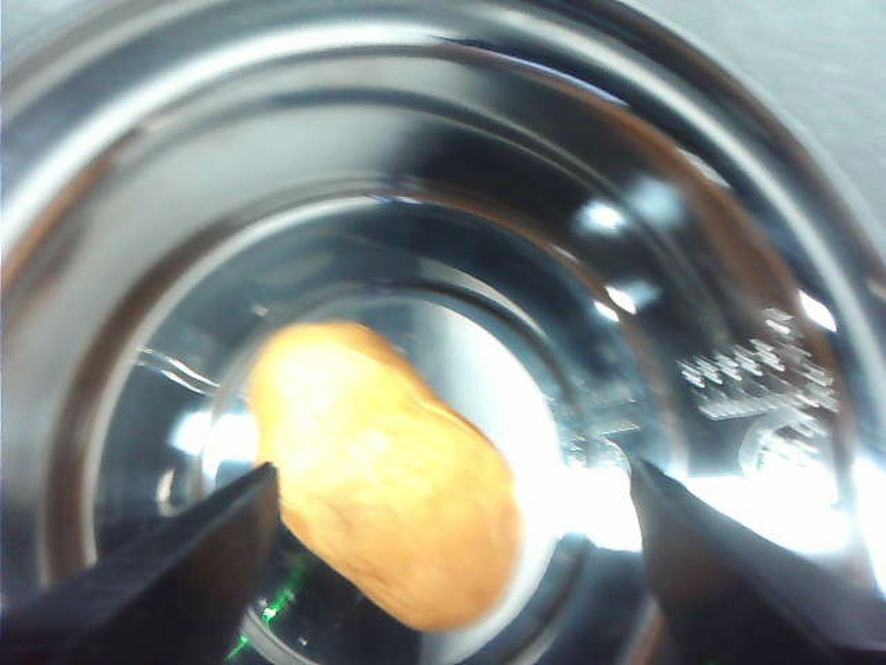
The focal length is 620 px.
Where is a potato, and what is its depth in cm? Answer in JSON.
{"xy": [398, 492], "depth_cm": 14.6}
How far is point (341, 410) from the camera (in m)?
0.148
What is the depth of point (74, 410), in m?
0.159
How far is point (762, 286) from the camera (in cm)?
16.9
